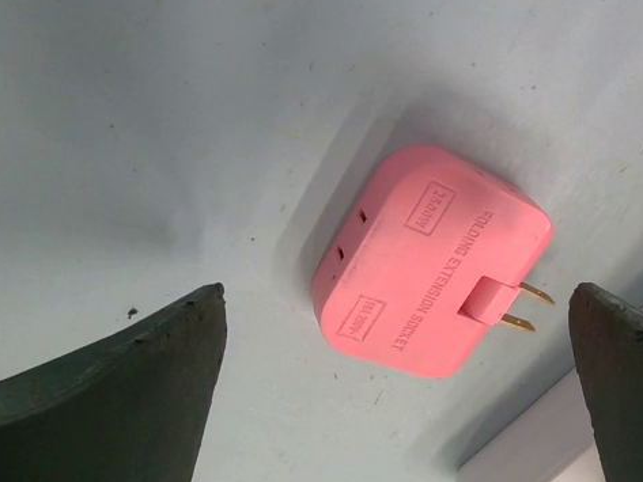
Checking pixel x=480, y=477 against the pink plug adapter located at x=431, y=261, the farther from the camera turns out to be pixel x=480, y=477.
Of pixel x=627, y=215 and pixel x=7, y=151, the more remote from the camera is pixel x=627, y=215.
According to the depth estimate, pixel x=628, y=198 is 18.1 cm from the camera.
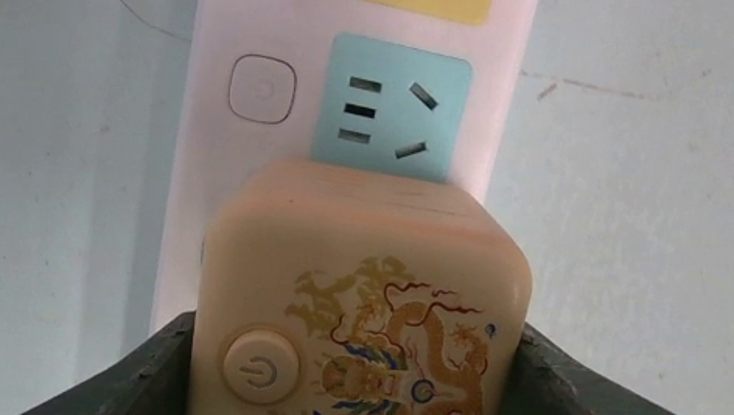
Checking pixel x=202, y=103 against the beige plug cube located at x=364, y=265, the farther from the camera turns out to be pixel x=202, y=103.
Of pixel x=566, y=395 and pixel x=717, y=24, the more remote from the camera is pixel x=717, y=24.
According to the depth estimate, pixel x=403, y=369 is 11.3 cm from the camera.
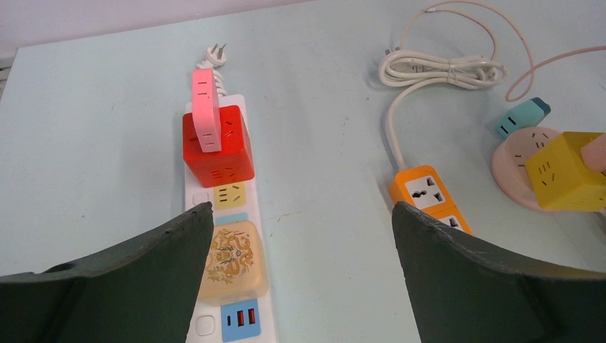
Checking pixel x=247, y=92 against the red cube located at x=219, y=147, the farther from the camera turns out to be pixel x=247, y=92.
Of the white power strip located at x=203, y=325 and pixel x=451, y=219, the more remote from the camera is pixel x=451, y=219.
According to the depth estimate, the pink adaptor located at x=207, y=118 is 24.6 cm from the camera.
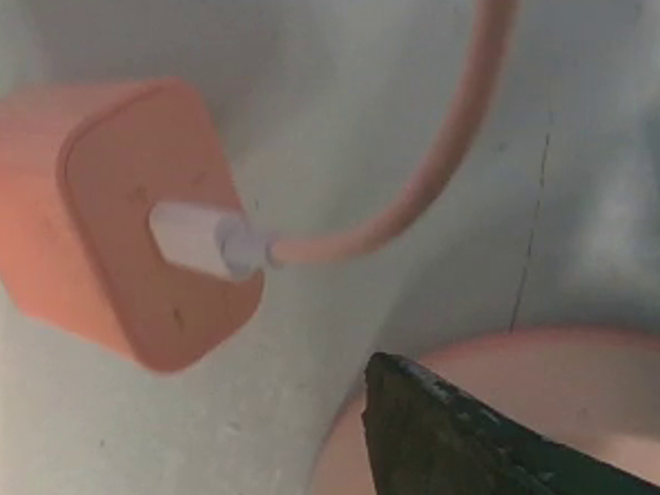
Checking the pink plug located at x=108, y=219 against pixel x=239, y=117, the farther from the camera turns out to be pixel x=239, y=117.
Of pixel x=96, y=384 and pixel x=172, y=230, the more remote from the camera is pixel x=96, y=384.
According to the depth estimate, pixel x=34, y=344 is 20.0 cm from the camera.
